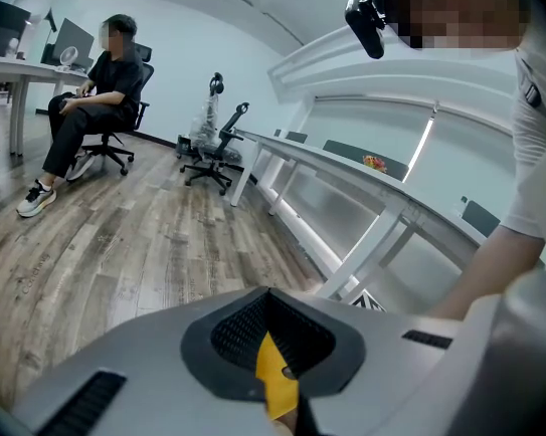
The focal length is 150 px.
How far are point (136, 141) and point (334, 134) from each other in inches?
117.10

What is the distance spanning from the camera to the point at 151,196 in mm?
968

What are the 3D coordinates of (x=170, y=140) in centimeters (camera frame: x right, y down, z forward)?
(-183.1, -139.6, 222.0)

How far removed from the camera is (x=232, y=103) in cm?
230.0

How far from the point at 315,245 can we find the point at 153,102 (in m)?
3.302

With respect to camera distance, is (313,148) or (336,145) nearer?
(313,148)

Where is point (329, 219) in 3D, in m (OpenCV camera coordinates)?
(0.602, 0.017, 1.576)

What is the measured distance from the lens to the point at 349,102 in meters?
1.530

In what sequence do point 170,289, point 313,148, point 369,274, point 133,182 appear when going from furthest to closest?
point 133,182 → point 369,274 → point 313,148 → point 170,289

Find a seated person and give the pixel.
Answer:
(96, 85)

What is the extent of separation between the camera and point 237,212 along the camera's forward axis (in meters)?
1.459

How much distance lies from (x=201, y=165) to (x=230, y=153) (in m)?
0.894

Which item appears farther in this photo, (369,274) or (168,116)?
(168,116)

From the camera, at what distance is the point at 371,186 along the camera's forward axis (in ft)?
1.476

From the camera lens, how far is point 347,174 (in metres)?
0.527

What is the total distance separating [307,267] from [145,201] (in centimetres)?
133.7

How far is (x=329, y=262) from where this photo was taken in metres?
1.283

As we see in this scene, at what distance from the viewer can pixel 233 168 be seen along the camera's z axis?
300.0 cm
